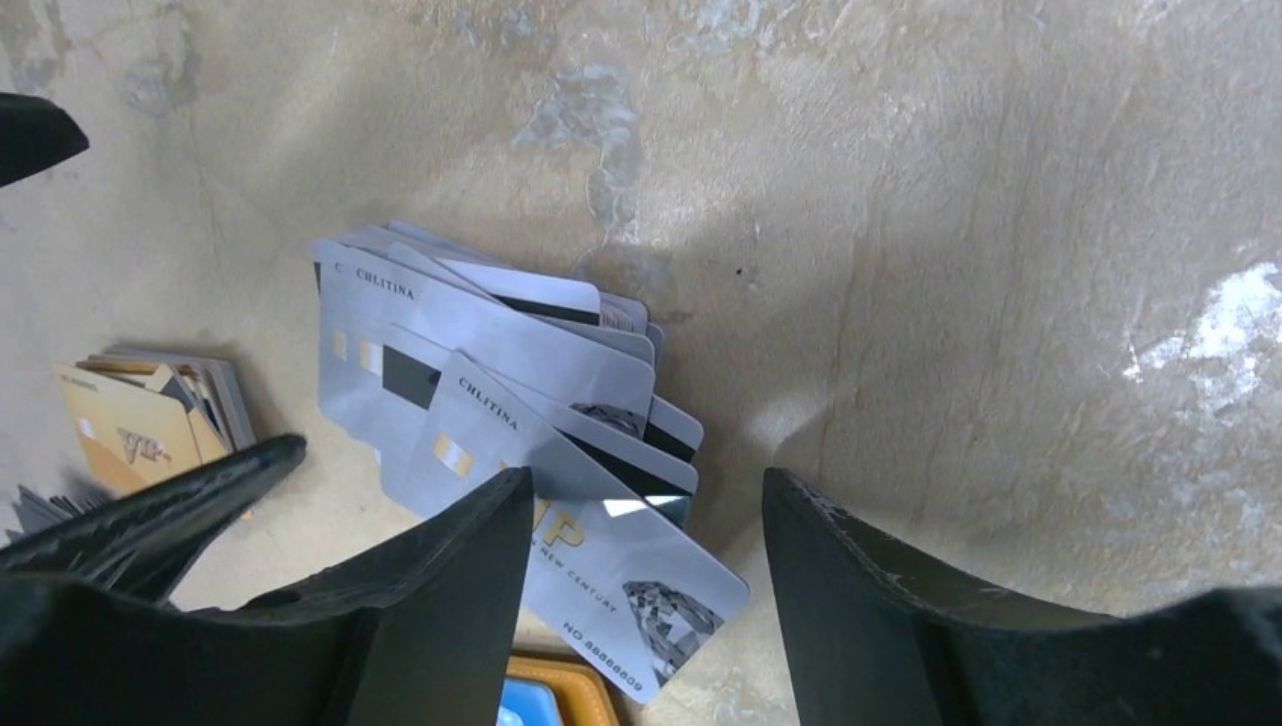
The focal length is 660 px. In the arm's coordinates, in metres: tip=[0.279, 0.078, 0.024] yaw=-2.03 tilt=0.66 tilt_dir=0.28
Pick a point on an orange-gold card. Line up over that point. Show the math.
Orange-gold card: at (135, 437)
Going straight down, the gripper lands at: (644, 488)
Offset right in the picture ≈ -0.216 m
Offset up in the picture ≈ -0.031 m, ignoring height (the point only appears above the landing spot because of the viewpoint)
Picture right, in the arm's axes = (cos(yaw), sin(yaw)) = (cos(-2.03), sin(-2.03)) = (-0.443, -0.896)
Picture up, in the arm's axes = (-sin(yaw), cos(yaw)) = (0.896, -0.443)
Move = offset right × picture right + offset up × picture up = -0.216 × (-0.443, -0.896) + (-0.031) × (0.896, -0.443) = (0.068, 0.207) m
Target = tip + move = (0.279, 0.078) + (0.068, 0.207) = (0.347, 0.285) m
Distance to move = √(0.068² + 0.207²) = 0.218 m
Lined up before moving (within 0.02 m)? 0.218 ≥ 0.02, so no
